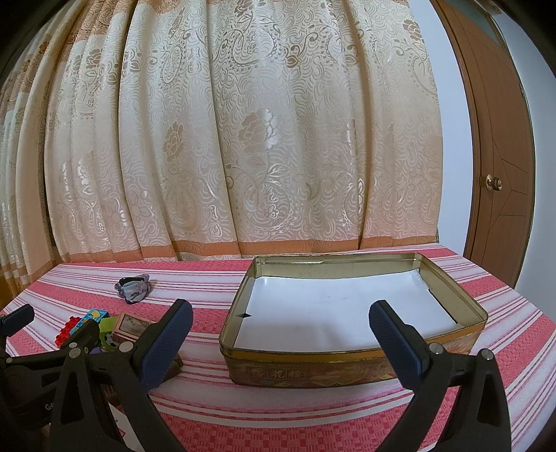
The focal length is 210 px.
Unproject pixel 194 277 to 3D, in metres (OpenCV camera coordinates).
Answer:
(-0.164, 0.072, 0.380)

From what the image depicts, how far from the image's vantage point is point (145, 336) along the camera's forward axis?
68mm

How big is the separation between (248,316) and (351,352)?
0.148 m

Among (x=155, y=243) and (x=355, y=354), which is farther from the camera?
(x=155, y=243)

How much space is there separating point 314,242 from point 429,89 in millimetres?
490

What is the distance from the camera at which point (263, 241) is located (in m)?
0.460

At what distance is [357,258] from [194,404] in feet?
1.004

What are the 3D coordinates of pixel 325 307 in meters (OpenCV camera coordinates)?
(0.061, 0.092, 0.276)

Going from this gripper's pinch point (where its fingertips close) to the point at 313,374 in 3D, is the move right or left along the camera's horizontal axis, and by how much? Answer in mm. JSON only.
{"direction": "right", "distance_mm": 27}

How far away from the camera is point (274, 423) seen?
0.128 metres

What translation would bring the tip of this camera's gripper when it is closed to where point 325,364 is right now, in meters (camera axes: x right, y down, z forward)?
(0.036, 0.066, 0.021)

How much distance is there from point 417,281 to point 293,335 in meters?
0.240

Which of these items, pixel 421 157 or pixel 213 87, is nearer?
pixel 213 87

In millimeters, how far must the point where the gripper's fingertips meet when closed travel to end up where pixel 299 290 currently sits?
194

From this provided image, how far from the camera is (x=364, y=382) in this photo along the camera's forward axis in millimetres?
158

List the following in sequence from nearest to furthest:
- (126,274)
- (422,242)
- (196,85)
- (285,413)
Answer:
(285,413), (196,85), (126,274), (422,242)

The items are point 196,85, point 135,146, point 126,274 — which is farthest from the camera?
point 126,274

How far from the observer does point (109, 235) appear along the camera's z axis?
0.410 m

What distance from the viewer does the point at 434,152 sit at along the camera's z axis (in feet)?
1.280

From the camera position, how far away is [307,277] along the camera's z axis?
34.4cm

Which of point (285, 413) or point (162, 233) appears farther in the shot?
point (162, 233)

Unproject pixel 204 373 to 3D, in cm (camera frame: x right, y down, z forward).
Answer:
(-7.8, 13.8, 17.9)

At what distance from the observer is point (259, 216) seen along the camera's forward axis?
440 millimetres

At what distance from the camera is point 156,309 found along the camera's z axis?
276 mm

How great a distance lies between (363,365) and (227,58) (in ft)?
1.828

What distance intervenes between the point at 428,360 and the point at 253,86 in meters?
0.454

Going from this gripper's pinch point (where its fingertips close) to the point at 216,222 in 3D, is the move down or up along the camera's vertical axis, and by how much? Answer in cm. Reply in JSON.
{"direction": "up", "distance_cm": 7.1}
